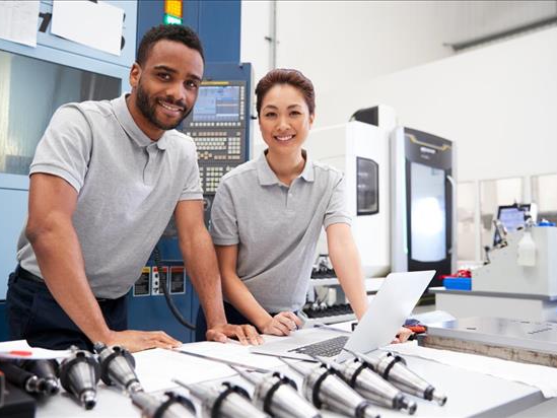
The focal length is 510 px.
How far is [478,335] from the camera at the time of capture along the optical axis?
113cm

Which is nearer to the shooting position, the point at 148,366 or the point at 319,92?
the point at 148,366

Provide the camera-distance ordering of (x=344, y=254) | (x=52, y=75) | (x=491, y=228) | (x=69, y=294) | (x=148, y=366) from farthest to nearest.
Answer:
(x=491, y=228)
(x=52, y=75)
(x=344, y=254)
(x=69, y=294)
(x=148, y=366)

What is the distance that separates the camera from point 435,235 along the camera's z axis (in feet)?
11.2

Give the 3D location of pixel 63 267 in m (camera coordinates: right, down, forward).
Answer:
(-0.49, 0.13, 1.17)

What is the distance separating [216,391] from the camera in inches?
25.8

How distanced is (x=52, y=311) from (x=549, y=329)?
4.09 ft

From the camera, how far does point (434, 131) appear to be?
5.56 m

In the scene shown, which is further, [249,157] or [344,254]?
[249,157]

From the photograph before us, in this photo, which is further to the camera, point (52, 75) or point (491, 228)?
point (491, 228)

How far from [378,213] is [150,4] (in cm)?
173

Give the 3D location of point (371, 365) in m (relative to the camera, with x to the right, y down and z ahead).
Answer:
(0.15, 0.25, 0.82)

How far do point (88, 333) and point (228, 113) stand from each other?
1210 millimetres

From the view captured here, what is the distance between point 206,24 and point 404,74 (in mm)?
4089

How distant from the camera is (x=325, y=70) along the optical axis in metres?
5.98

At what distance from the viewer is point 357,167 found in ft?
9.82

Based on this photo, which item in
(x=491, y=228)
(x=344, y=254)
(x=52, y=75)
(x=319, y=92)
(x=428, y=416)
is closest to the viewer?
(x=428, y=416)

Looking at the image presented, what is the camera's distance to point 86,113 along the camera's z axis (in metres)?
1.37

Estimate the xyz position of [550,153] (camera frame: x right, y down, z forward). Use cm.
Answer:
(249, -51, 466)

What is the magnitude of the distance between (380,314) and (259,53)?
181 inches

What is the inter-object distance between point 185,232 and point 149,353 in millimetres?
497

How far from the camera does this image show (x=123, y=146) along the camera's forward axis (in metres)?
1.40

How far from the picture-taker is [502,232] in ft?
8.70
